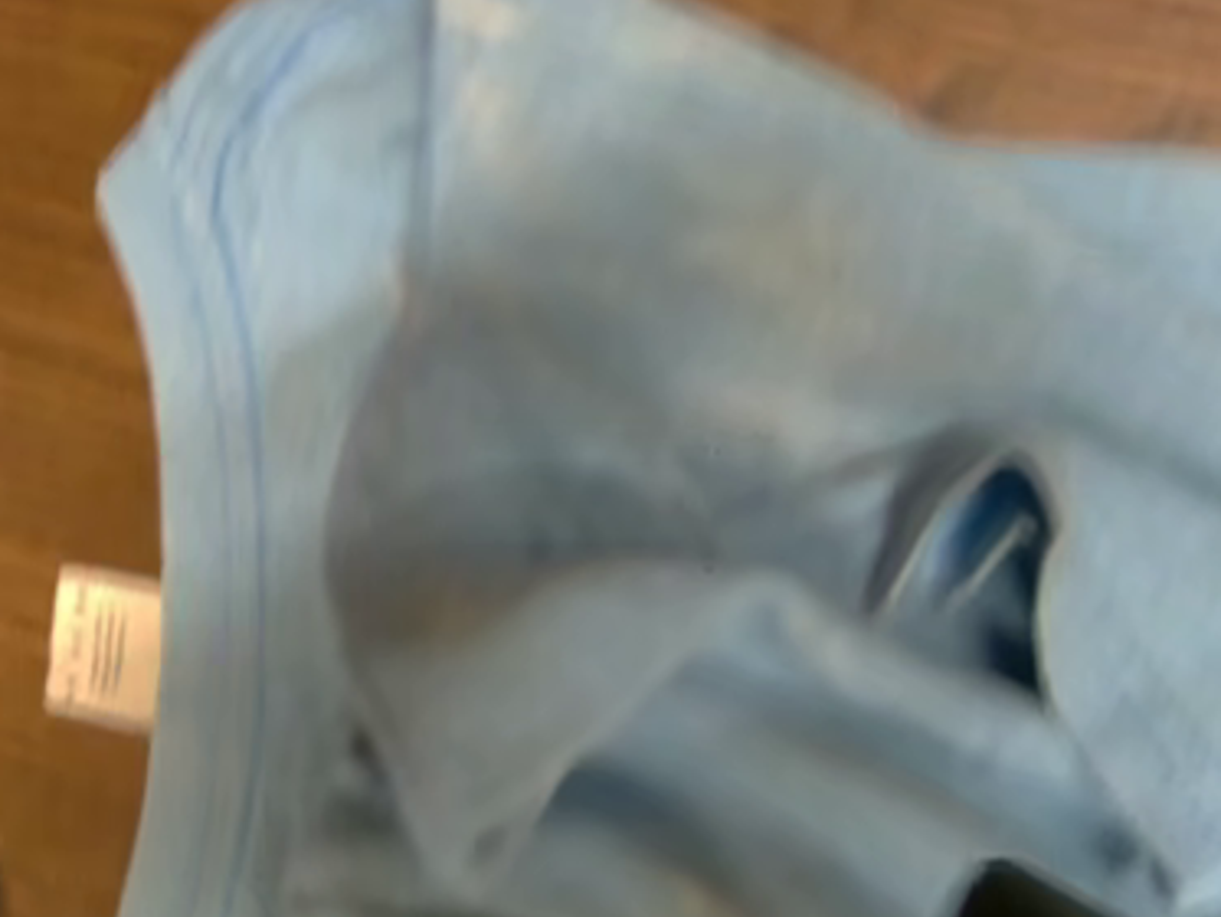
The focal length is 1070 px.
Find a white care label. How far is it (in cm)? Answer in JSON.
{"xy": [106, 604], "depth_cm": 19.8}
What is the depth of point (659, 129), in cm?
16.7
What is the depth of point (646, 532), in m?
0.17
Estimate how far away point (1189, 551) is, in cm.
15.5
